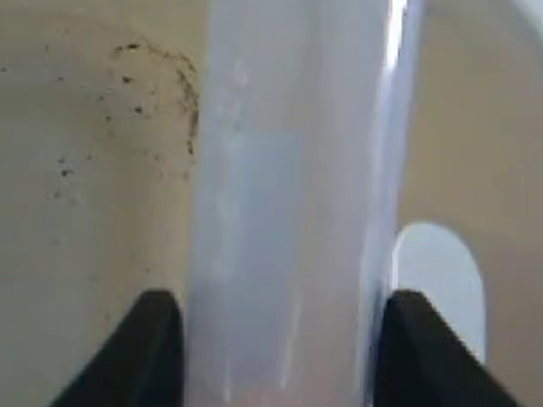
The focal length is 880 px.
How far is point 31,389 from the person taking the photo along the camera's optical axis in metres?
0.240

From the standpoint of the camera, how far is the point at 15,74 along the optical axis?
0.225 metres

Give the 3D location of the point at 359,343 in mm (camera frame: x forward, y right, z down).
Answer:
(134, 13, 21)

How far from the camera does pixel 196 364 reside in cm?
13.2

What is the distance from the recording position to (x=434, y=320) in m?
0.109

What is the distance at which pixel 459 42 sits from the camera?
28.8 centimetres

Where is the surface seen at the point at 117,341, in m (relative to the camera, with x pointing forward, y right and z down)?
(0.103, -0.017, 0.016)

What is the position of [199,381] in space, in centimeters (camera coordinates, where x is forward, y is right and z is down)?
(13.3, -1.0, 2.6)

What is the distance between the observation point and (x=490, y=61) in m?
0.295

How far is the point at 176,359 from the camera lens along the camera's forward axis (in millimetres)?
101

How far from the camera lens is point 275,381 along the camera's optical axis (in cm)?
13.3

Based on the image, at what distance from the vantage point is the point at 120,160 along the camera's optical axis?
23.9 cm
